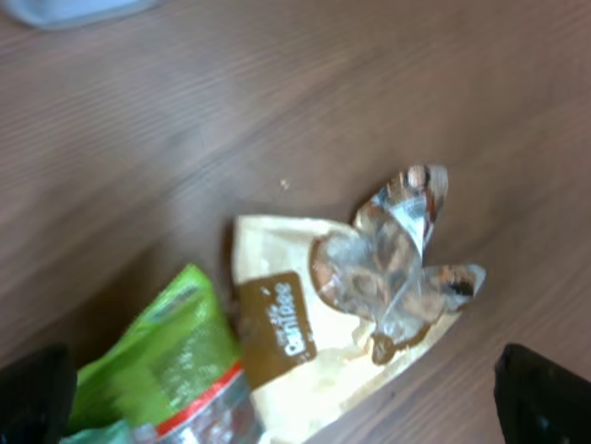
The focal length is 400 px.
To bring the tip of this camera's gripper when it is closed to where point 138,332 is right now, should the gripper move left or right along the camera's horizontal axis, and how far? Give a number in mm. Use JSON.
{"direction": "left", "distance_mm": 100}

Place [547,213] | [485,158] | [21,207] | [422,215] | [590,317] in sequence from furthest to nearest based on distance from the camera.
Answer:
[590,317]
[547,213]
[485,158]
[422,215]
[21,207]

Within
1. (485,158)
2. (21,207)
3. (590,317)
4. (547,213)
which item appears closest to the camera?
(21,207)

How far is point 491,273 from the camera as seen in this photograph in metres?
0.385

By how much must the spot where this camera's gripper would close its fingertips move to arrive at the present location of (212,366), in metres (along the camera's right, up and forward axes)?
(-0.054, -0.067, 0.181)

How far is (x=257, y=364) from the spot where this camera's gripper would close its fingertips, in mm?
187

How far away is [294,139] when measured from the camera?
31.5cm

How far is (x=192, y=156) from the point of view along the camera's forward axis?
11.50 inches

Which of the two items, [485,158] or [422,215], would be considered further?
[485,158]

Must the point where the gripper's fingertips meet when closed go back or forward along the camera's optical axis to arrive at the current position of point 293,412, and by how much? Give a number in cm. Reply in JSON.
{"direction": "forward", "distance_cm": 17.3}

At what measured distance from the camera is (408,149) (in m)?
0.347

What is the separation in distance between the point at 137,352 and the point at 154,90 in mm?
181

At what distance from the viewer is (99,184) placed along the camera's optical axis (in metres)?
0.274

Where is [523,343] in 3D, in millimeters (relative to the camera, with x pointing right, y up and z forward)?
(228, -122, 405)

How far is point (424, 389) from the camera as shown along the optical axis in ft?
1.225

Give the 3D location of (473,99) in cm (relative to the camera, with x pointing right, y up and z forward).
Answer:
(15.9, 11.0, 36.2)

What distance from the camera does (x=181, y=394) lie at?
0.877 ft

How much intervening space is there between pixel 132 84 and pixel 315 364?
23.5cm

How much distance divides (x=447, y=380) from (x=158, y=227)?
0.298 metres

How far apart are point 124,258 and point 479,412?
1.186ft

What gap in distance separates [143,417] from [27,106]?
0.220 metres

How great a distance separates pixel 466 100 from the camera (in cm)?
36.0

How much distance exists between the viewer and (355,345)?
29.7 cm

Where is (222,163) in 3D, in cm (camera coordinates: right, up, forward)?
(-5.5, 4.4, 29.9)

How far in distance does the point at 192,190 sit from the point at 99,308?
10.8 cm

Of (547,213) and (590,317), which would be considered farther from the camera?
(590,317)
